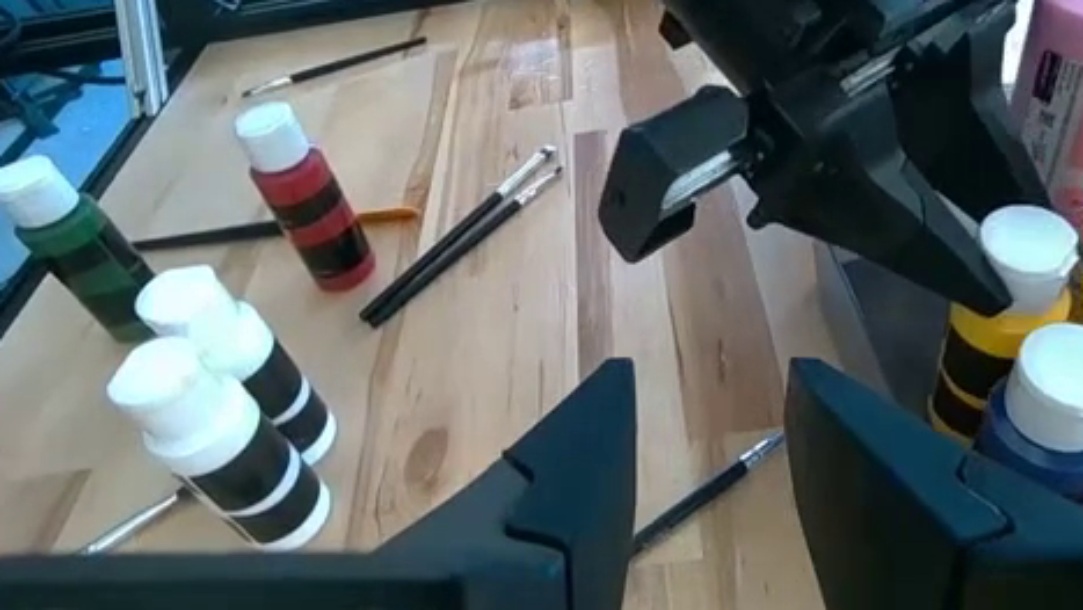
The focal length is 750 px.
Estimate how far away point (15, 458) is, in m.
0.335
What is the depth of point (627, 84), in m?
0.499
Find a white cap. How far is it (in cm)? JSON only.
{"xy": [1070, 381], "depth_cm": 18.1}
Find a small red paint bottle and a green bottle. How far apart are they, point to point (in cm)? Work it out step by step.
Small red paint bottle: at (293, 175), depth ~ 34.2 cm
Green bottle: at (70, 235), depth ~ 33.6 cm
Difference in the image plane ~ 10.3 cm
Depth difference = 34.2 - 33.6 = 0.6 cm
Straight-line distance = sqrt(difference in the image plane**2 + depth difference**2) = sqrt(10.3**2 + 0.6**2) = 10.3 cm
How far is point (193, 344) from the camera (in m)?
0.243
